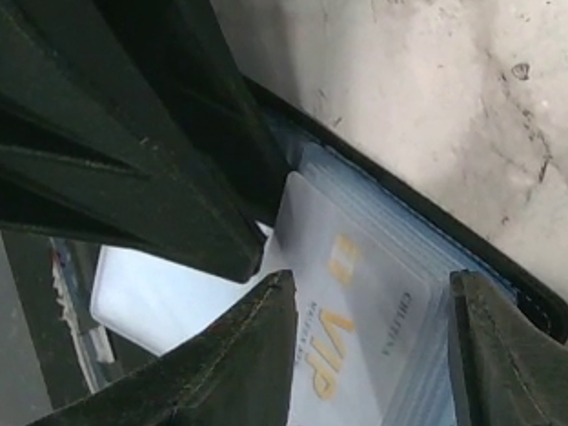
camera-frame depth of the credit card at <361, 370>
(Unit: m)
0.17 m

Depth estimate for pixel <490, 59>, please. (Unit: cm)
15 cm

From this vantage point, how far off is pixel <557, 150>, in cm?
14 cm

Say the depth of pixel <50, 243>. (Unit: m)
0.34 m

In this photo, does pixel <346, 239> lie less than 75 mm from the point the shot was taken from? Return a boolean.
false

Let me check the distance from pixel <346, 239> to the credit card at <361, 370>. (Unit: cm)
3 cm

